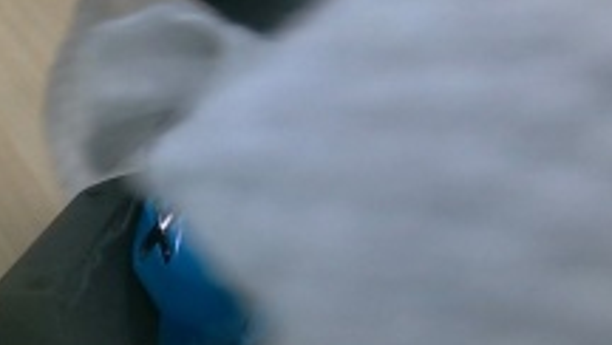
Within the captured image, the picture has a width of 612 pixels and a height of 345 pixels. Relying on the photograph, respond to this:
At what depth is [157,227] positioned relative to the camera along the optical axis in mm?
80

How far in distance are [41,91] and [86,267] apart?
0.270 m

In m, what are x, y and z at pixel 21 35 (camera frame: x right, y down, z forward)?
(-0.165, -0.079, 0.352)

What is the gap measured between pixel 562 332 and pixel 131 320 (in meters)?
0.056

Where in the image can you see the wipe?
(485,190)

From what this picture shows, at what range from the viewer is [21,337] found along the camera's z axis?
64 millimetres

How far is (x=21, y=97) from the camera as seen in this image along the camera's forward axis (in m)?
0.311

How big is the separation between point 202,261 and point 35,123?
25.3 centimetres

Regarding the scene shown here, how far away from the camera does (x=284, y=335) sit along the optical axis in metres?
0.071

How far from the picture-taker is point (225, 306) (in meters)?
0.074

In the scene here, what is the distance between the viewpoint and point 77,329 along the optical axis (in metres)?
0.066

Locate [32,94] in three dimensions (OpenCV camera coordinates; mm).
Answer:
(-140, -40, 311)

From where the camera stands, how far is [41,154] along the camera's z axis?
28.0cm

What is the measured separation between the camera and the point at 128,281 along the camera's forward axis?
0.081 metres
